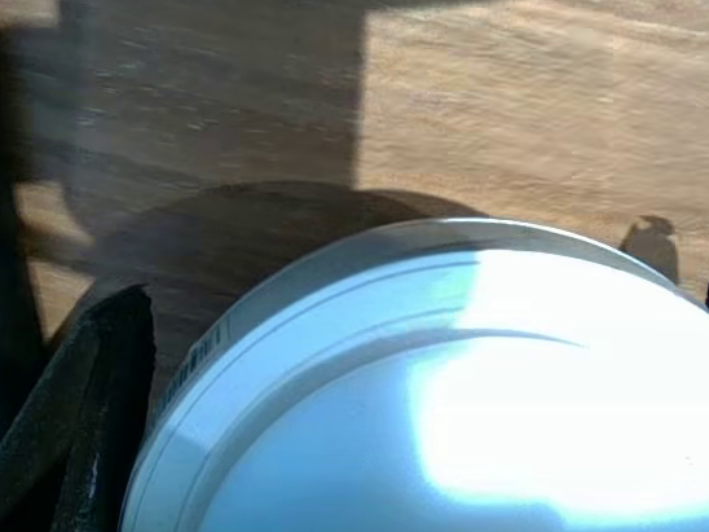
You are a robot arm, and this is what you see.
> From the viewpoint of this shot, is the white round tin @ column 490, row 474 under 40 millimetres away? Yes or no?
No
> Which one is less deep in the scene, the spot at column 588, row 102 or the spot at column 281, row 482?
The spot at column 281, row 482
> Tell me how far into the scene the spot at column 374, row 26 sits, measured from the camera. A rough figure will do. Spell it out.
One hundred twenty-seven millimetres
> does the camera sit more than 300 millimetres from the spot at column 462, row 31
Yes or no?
No
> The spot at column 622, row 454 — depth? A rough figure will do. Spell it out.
Sixty-nine millimetres
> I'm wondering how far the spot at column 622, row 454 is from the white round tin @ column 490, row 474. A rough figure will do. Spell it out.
Eleven millimetres
